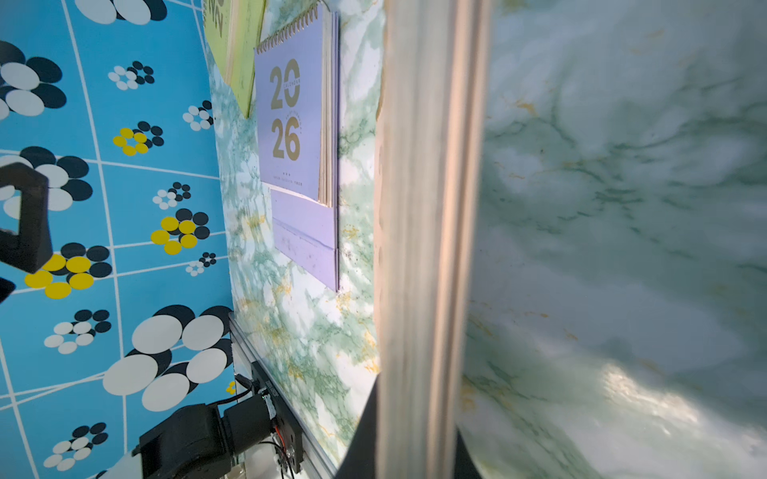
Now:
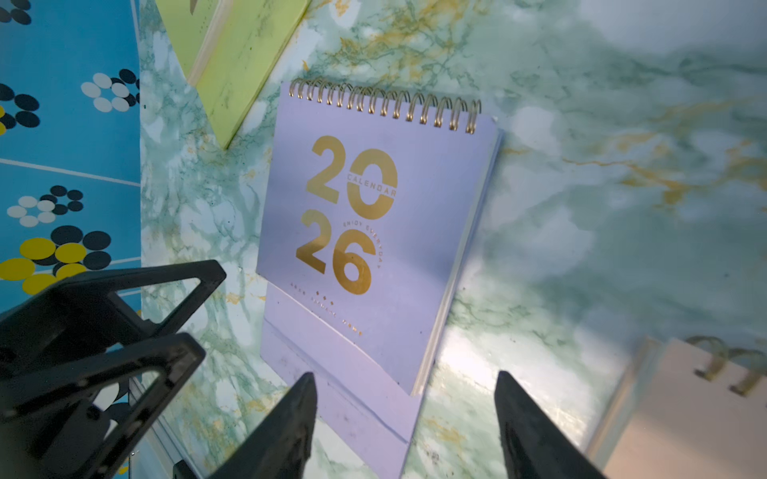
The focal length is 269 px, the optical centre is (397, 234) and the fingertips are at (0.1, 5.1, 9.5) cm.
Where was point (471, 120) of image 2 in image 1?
[317, 11]
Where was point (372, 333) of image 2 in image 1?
[304, 178]
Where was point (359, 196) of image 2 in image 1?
[289, 94]
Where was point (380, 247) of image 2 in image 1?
[299, 119]
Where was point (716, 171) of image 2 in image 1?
out of view
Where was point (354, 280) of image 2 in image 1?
[294, 150]
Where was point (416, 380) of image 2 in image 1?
[321, 190]
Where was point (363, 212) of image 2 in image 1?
[291, 103]
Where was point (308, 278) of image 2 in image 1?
[279, 167]
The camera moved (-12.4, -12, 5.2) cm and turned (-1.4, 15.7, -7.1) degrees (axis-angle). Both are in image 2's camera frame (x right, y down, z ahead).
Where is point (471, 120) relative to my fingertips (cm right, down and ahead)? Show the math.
In image 1: (317, 11)
Lens distortion: small
Corrected for the turn = (317, 11) rotated by (1.4, -15.7, 7.1) degrees = (259, -42)
Shift in x = 259 − 471 = -212 px
Pixels from centre = 259 − 397 = -138 px
Depth = (focal length × move right − pixels from centre × move ahead) / shift = (269 × (-12.4) − (-138) × 5.2) / (-212) = (-3335.6 − (-717.6)) / (-212) = -2618 / (-212) = 12.3 cm
Right of the camera ≈ 3.4 cm
Down from the camera ≈ -4.9 cm
From the fingertips = (right, down, depth) − fingertips = (3.4, -4.9, 12.3) − (0.1, 5.1, 9.5) = (3.3, -10.0, 2.8) cm
Would closing now pinch that exact spot? no
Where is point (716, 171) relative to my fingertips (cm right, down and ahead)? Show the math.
In image 1: out of view, so can't triangulate
Depth by eye ≈ 9.2 cm
Right of the camera ≈ 11.0 cm
Down from the camera ≈ -2.0 cm
From the fingertips = (right, down, depth) − fingertips = (11.0, -2.0, 9.2) − (0.1, 5.1, 9.5) = (10.9, -7.1, -0.3) cm
Would closing now pinch that exact spot? no
